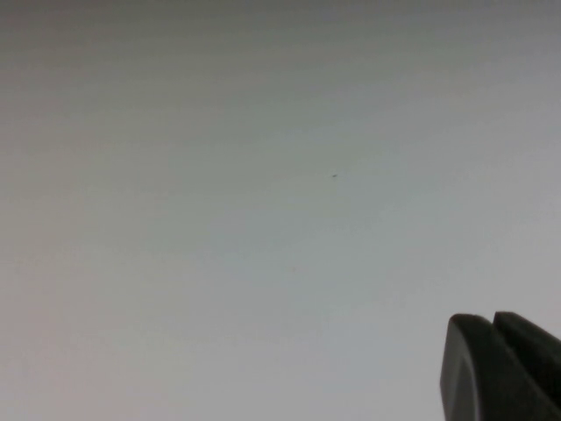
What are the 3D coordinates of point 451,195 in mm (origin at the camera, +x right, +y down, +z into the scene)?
(152, -19, 463)

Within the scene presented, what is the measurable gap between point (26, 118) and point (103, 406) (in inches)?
10.28

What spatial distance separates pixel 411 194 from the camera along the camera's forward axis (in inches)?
18.20

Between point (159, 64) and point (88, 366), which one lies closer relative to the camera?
point (88, 366)

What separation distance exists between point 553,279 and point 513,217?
60 millimetres

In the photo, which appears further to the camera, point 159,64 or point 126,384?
point 159,64

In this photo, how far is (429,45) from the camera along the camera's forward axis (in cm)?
51.9

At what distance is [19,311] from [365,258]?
0.914 ft

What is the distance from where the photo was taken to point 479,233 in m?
0.451

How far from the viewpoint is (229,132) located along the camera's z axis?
0.479m

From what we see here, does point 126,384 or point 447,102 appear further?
point 447,102

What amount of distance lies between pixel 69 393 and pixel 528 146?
43.6cm

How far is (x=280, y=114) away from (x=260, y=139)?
0.103 ft

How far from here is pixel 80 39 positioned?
1.671ft

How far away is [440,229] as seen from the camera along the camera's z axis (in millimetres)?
452

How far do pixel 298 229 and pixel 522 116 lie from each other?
23.8cm

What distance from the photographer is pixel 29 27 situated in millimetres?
514

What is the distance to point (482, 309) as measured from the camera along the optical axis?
1.414ft

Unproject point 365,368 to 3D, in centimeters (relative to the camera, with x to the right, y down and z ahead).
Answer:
(6.8, 11.7, 41.0)

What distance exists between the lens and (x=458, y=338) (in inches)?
4.04

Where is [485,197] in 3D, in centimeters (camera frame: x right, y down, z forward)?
(18.1, -1.7, 46.3)
